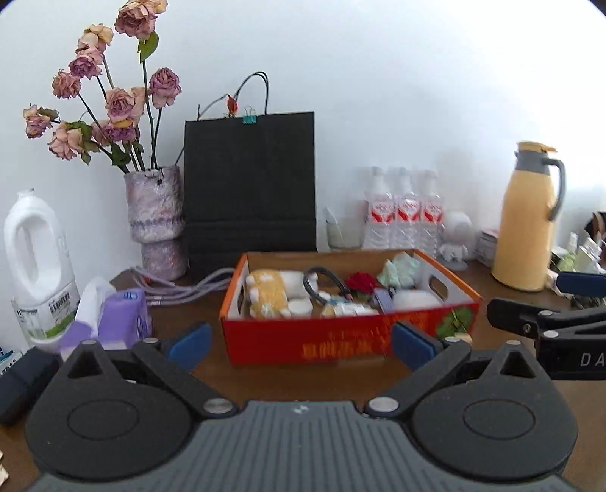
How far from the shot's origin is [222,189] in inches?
19.80

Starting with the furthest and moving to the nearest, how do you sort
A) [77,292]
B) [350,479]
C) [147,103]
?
[147,103]
[77,292]
[350,479]

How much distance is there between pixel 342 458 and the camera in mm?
43

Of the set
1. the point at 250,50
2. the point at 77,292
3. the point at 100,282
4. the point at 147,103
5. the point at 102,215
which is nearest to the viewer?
the point at 100,282

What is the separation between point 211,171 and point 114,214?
33.7 cm

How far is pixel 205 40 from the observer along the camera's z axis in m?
0.49

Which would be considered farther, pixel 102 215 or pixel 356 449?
pixel 102 215

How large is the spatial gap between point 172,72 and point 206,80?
0.540 feet

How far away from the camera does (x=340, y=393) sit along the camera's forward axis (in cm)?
27.6

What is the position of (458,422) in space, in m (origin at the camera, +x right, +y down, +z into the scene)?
(0.034, 0.037, 0.047)

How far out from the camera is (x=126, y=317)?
0.929 feet

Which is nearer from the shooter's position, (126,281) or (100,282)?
(100,282)

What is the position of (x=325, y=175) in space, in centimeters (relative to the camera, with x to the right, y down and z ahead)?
(5.1, -17.3, 60.6)

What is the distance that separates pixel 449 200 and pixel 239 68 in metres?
0.59

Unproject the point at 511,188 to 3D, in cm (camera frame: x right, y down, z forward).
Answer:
(44.6, -13.9, 47.3)

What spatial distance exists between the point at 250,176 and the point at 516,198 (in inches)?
21.32

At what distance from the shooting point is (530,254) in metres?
0.45

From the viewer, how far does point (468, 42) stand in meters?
0.49

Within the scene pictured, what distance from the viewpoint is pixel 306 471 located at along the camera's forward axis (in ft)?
0.13

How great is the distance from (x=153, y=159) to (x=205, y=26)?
36.0 centimetres

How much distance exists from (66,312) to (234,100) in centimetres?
48.4

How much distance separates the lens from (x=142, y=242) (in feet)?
1.69

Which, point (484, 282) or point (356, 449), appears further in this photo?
point (484, 282)
